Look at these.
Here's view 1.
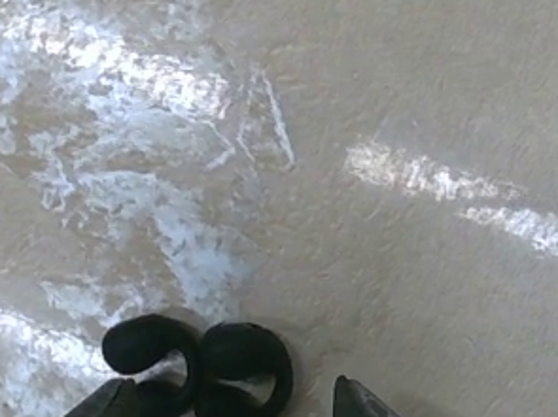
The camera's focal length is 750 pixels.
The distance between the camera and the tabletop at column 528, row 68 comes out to 17.2 cm.
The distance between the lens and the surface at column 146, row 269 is 18.0 cm.
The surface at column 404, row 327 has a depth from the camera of 17.2 cm.
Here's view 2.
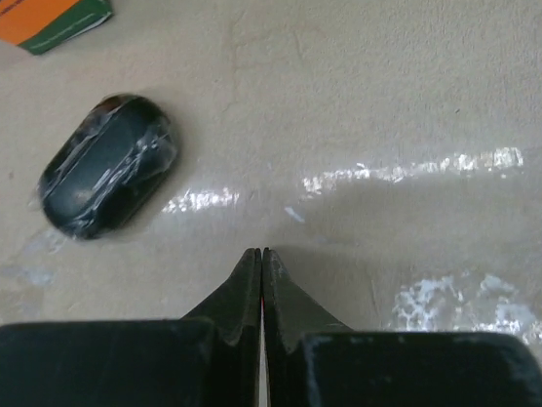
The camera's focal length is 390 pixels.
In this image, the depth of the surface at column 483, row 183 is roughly 14.2 cm.
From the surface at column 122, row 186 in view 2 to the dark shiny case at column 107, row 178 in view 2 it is 0.6 cm.
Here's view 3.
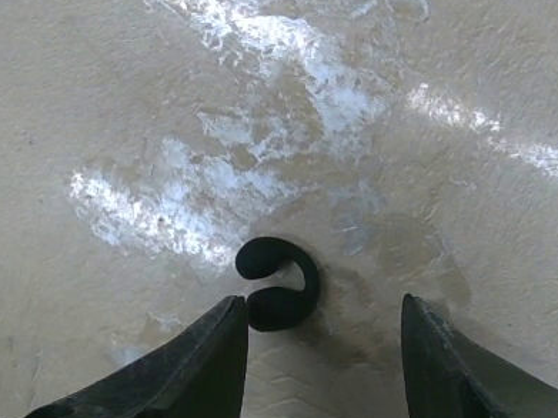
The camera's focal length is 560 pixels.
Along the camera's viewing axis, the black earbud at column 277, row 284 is 16.4 cm out.
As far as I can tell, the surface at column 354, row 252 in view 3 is 15.8 cm from the camera.
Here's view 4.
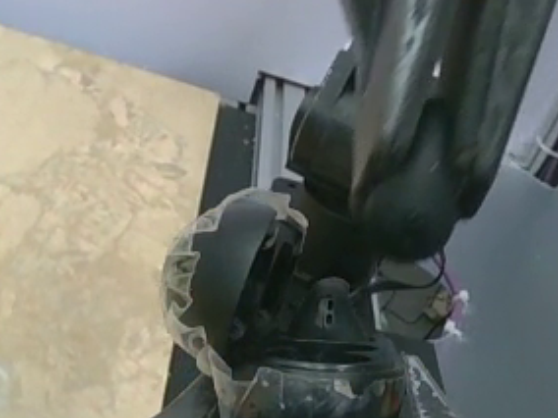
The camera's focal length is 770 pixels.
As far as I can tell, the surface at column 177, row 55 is 73.1 cm from the camera.
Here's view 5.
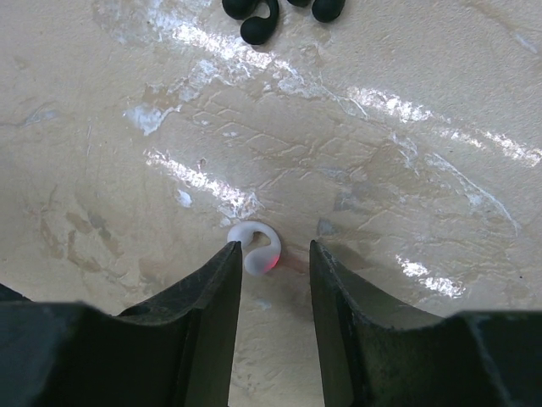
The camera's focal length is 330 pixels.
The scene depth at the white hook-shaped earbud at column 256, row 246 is 17.3 cm.
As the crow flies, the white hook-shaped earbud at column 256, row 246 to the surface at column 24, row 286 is 16.5 cm.
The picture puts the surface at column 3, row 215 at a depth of 21.1 cm.
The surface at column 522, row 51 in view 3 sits 14.4 cm from the camera.
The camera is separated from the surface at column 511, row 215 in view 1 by 17.1 cm.
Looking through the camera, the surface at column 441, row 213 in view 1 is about 17.2 cm away.
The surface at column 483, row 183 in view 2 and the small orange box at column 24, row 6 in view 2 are 18.7 cm apart.
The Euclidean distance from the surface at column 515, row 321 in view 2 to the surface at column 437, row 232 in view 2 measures 4.2 cm.
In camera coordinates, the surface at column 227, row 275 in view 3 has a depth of 16.8 cm.
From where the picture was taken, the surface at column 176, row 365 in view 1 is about 17.5 cm away.
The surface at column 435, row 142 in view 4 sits 9.9 cm from the camera.
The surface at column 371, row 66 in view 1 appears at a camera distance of 17.6 cm.
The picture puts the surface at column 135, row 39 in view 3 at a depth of 17.0 cm.
